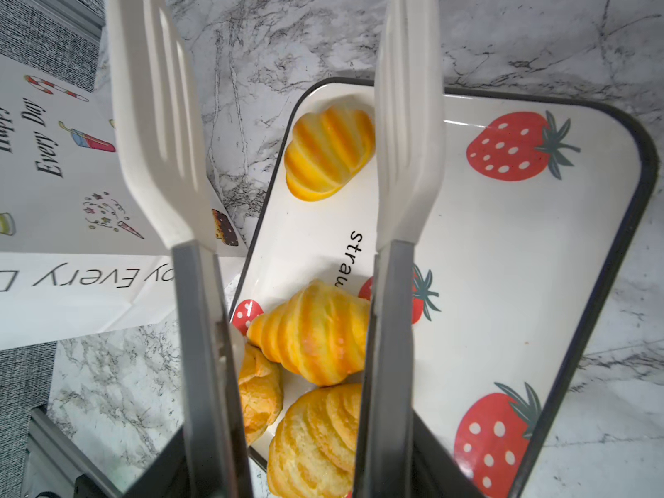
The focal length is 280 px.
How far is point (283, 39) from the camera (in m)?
0.323
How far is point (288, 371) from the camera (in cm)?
27.1
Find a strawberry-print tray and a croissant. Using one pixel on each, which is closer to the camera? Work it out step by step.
Strawberry-print tray: pixel (552, 164), depth ≈ 19.3 cm
Croissant: pixel (308, 336), depth ≈ 21.9 cm
Comparison: 19.3 < 21.9
Closer: strawberry-print tray
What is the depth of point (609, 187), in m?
0.175
